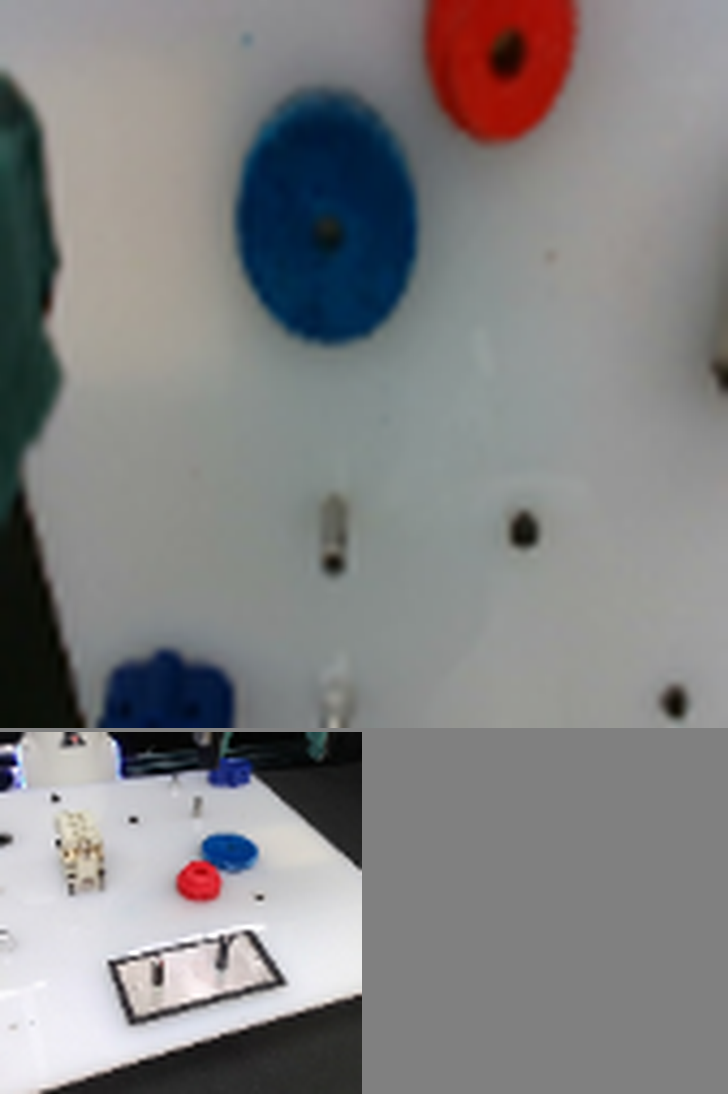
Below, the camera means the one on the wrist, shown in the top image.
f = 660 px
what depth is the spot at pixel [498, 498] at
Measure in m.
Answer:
In this image, the depth of the spot at pixel [498, 498] is roughly 0.331 metres.
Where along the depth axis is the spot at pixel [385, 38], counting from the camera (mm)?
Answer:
From the viewpoint of this photo, the spot at pixel [385, 38] is 241 millimetres away.
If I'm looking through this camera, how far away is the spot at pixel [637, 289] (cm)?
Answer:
The spot at pixel [637, 289] lies at roughly 29.3 centimetres from the camera.
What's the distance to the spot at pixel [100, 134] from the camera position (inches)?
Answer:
The z-distance from the camera to the spot at pixel [100, 134] is 9.9 inches.
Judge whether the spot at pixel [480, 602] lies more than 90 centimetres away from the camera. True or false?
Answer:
False
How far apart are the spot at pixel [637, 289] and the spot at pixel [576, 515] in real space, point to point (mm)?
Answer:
In the real scene, the spot at pixel [637, 289] and the spot at pixel [576, 515] are separated by 123 millimetres, point to point.
